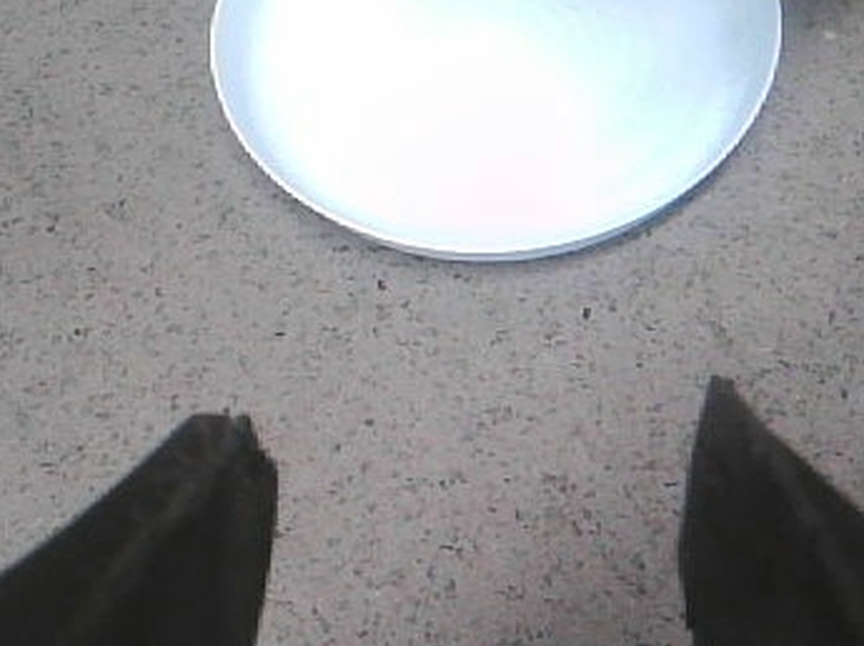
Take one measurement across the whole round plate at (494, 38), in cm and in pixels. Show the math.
Physical size ≈ 18.1 cm
Opposite edges: (211, 41), (777, 41)
Apparent size = 777 - 211 = 566 px
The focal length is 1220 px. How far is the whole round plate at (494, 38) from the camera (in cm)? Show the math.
Depth = focal length · physical size / apparent size = 1220 · 18.1 / 566 = 39.0 cm
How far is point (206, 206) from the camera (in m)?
0.385
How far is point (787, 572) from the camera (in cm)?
9.7
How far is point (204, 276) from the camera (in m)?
0.370
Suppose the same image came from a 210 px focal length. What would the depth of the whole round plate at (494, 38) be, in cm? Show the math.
Depth = focal length · physical size / apparent size = 210 · 18.1 / 566 = 6.7 cm
